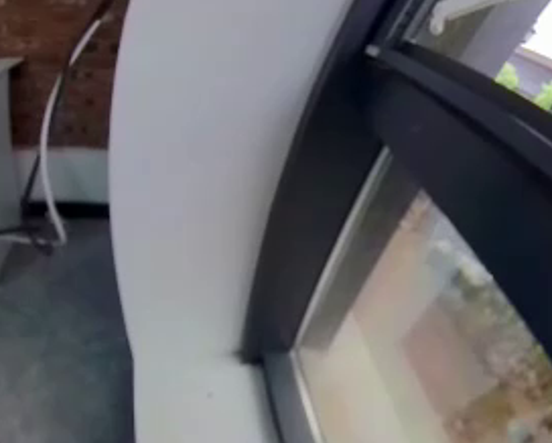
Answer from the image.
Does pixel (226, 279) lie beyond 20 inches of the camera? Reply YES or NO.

YES

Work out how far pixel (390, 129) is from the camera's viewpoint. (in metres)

0.308

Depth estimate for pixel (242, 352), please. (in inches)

28.7

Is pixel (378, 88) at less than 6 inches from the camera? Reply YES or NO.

NO

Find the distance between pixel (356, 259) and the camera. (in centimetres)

60.4

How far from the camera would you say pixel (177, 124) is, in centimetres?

45.0

